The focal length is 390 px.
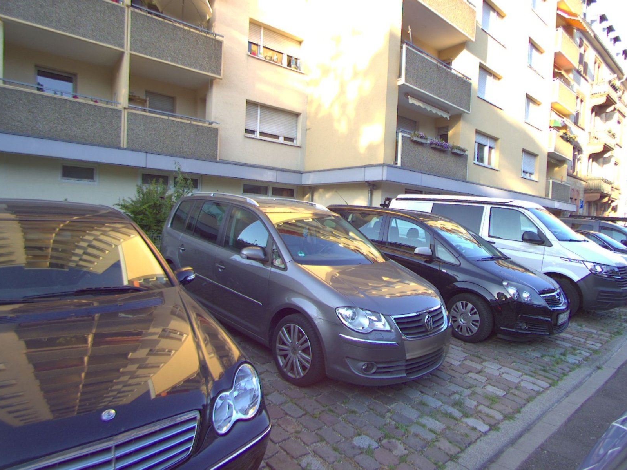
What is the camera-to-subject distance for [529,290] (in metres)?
4.84

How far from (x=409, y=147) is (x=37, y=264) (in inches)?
436

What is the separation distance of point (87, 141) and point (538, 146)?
21.2 meters

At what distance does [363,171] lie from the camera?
12206 mm

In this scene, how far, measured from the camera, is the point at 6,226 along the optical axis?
276 centimetres

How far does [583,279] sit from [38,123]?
12.3 metres

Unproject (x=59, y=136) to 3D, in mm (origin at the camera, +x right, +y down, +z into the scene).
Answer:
(-6578, -2468, 10030)

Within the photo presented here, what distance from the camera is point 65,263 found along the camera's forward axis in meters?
3.22

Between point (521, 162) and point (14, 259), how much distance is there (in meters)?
21.1

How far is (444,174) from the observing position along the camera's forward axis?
13.6 metres

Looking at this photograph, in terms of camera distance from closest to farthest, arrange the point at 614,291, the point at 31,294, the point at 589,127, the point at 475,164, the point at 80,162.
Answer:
the point at 31,294, the point at 614,291, the point at 80,162, the point at 475,164, the point at 589,127

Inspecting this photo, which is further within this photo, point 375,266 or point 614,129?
point 614,129

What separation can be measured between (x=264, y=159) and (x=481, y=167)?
30.9 ft

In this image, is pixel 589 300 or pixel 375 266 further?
pixel 589 300

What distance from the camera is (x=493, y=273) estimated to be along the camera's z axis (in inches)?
194

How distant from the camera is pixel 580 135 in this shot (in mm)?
26200

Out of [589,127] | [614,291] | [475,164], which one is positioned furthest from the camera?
[589,127]

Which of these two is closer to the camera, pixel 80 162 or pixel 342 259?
pixel 342 259

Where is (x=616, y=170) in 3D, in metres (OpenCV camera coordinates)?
(23.82, -4.87, 30.58)

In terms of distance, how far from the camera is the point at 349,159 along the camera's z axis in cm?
1357

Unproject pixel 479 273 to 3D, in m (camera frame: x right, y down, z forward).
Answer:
(2.16, 0.48, 5.05)

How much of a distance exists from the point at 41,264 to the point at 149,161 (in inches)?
311

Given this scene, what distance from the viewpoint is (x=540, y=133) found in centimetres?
2108
